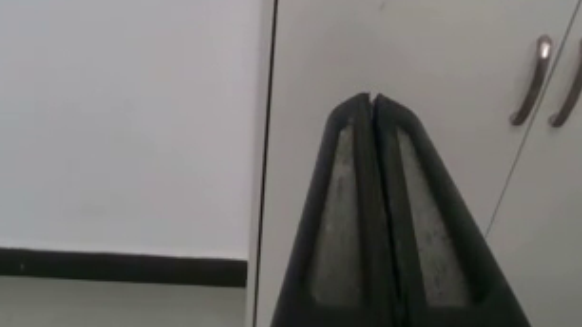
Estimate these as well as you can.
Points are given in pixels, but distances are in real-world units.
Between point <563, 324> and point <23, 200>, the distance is 763 millimeters.
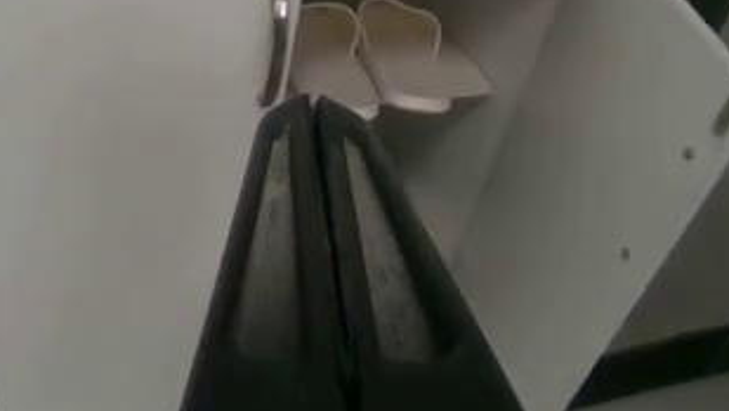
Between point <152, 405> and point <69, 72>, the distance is 390 millimeters.
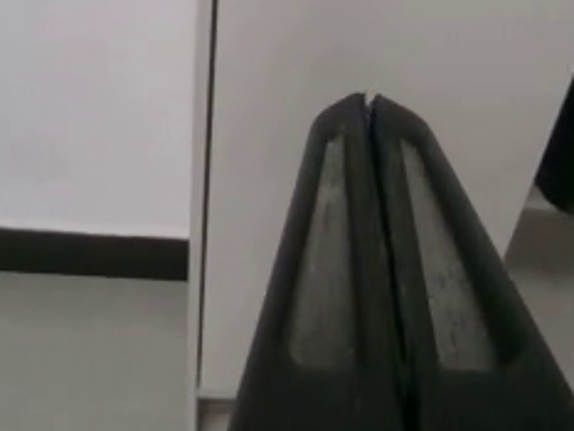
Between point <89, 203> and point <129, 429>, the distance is 245 millimeters.
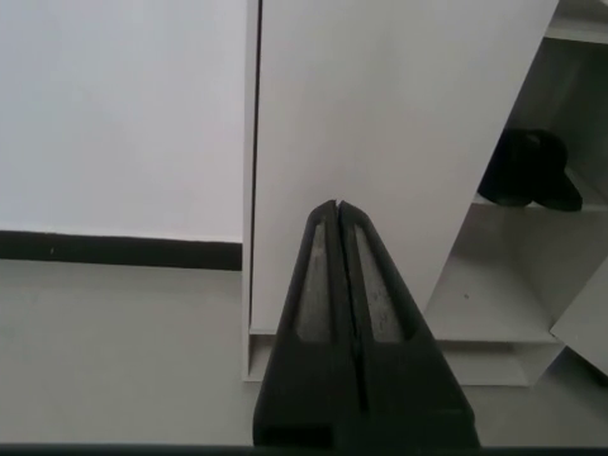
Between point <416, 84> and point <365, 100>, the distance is 44 millimeters.
